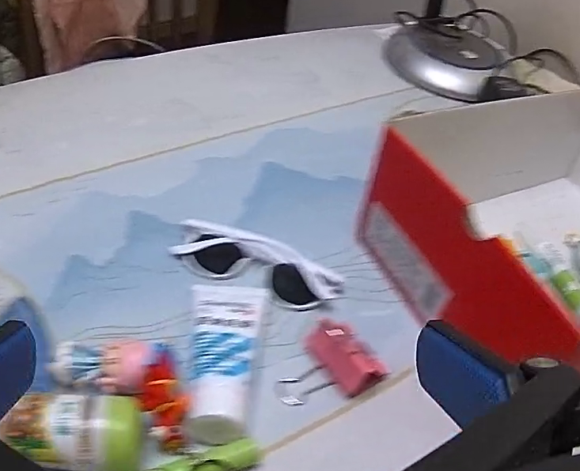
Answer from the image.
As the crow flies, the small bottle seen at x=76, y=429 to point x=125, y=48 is 106.0 cm.
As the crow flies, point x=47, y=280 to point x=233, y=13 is 248.4 cm.
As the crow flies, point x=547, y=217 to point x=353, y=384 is 29.5 cm.
